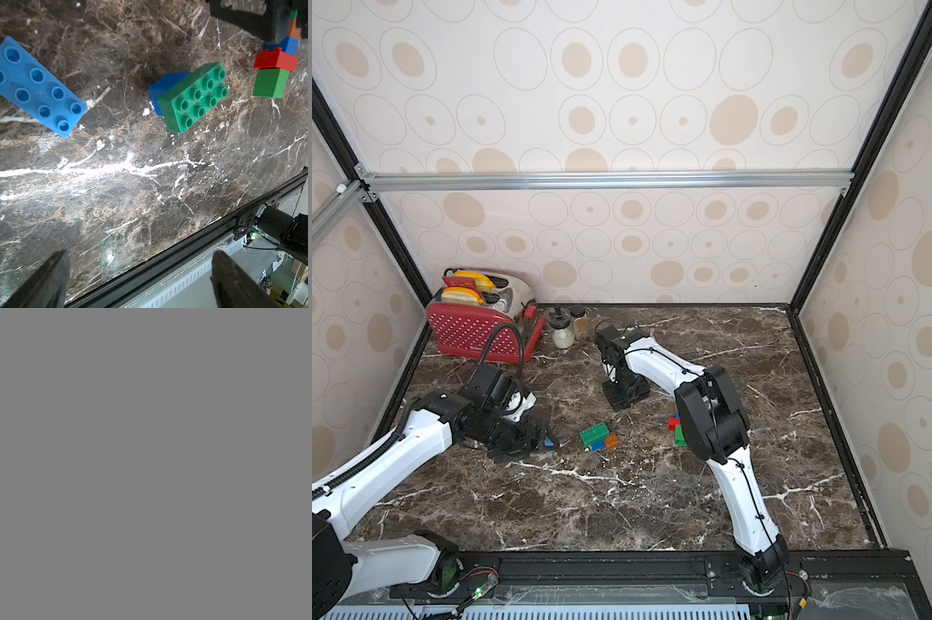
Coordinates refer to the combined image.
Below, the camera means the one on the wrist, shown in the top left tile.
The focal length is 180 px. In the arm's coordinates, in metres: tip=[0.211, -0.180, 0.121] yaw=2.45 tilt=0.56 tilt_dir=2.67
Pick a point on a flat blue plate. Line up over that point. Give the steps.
Flat blue plate: pixel (32, 87)
Spot straight below the gripper: (81, 177)
Gap right in the image ≈ -0.030 m
Gap up in the image ≈ 0.082 m
Image right, in the arm's axes = (cos(yaw), sin(yaw)) = (cos(2.45), sin(2.45)) = (-0.770, 0.638)
Image up, in the arm's axes = (-sin(yaw), cos(yaw)) = (-0.638, -0.770)
Move = gap right · image right + gap up · image up = -0.030 · (-0.770, 0.638) + 0.082 · (-0.638, -0.770) = (-0.029, -0.082) m
New position = tip + move = (0.211, -0.180) + (-0.029, -0.082) = (0.182, -0.262) m
Distance to move = √((-0.029)² + (-0.082)²) = 0.087 m
Lined up before the move (within 0.02 m)? 0.087 ≥ 0.02, so no
